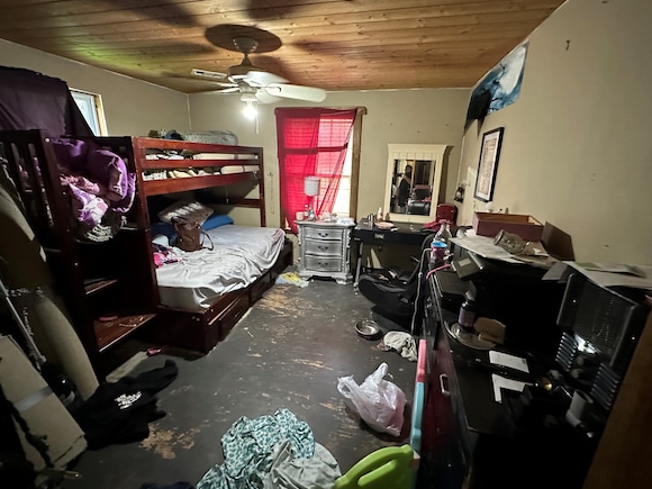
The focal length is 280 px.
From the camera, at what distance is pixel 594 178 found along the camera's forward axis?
42.9 inches

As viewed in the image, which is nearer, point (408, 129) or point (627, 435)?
point (627, 435)

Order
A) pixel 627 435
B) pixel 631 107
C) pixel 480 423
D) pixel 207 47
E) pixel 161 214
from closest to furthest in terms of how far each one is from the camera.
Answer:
pixel 627 435, pixel 480 423, pixel 631 107, pixel 207 47, pixel 161 214

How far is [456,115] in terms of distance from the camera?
3.26 m

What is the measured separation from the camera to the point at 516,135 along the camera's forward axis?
71.2 inches

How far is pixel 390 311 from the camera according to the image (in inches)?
105

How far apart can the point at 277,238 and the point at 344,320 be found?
1.44m

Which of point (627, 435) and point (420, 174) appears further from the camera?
point (420, 174)

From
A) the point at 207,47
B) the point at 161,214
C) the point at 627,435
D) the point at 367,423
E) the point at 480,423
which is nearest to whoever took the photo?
the point at 627,435

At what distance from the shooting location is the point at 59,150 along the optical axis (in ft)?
5.75

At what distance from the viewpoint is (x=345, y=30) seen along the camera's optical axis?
5.62 feet

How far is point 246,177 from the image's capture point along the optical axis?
362cm

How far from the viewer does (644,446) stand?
510 mm

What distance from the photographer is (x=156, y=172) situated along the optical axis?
7.53ft

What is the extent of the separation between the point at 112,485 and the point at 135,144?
6.36 ft

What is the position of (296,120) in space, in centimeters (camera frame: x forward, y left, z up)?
(362, 40, 165)

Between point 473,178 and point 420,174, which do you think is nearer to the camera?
point 473,178

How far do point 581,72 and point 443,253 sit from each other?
1237mm

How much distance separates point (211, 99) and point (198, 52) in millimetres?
1839

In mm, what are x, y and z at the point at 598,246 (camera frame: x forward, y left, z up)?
(1055, -1046, -6)

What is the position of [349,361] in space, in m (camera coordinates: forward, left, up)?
(2.22, -0.18, -0.92)

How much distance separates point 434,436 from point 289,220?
128 inches

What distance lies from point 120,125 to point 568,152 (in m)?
3.93
